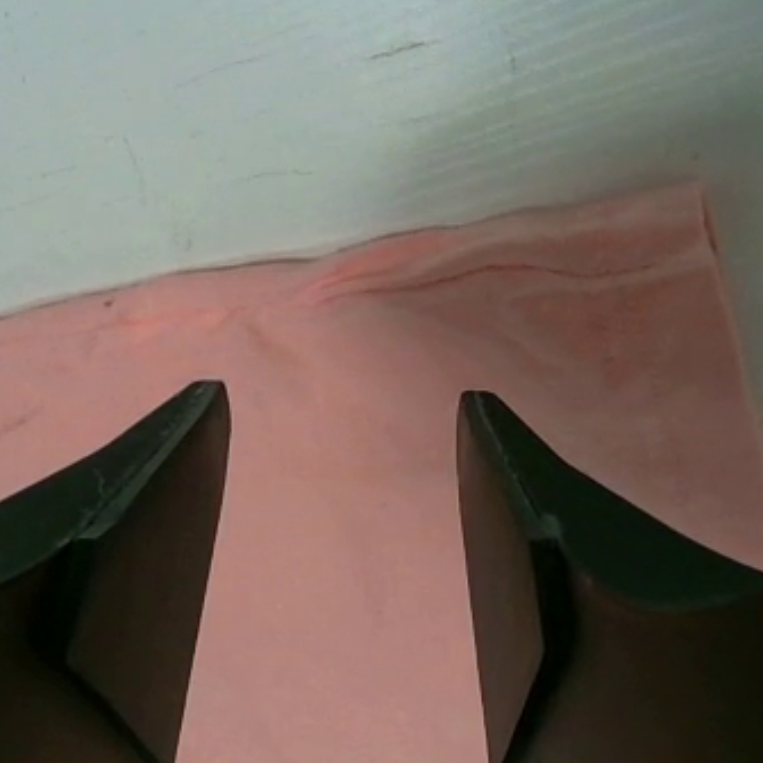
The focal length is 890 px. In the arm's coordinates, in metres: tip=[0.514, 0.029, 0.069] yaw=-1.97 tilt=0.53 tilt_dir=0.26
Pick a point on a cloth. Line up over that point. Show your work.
Cloth: pixel (334, 716)
Where the gripper would land: (432, 283)
Gap right in the picture: about -0.027 m
Gap up in the picture: about -0.159 m
Picture right, in the arm's axes = (cos(yaw), sin(yaw)) = (cos(-1.97), sin(-1.97)) = (-0.389, -0.921)
Picture up, in the arm's axes = (-sin(yaw), cos(yaw)) = (0.921, -0.389)
Move = gap right * picture right + gap up * picture up = -0.027 * (-0.389, -0.921) + (-0.159) * (0.921, -0.389) = (-0.136, 0.087) m
Target = tip + move = (0.514, 0.029) + (-0.136, 0.087) = (0.378, 0.116) m
Distance to move = sqrt((-0.136)^2 + 0.087^2) = 0.161 m
Lined up before the move (within 0.02 m)? 0.161 >= 0.02, so no
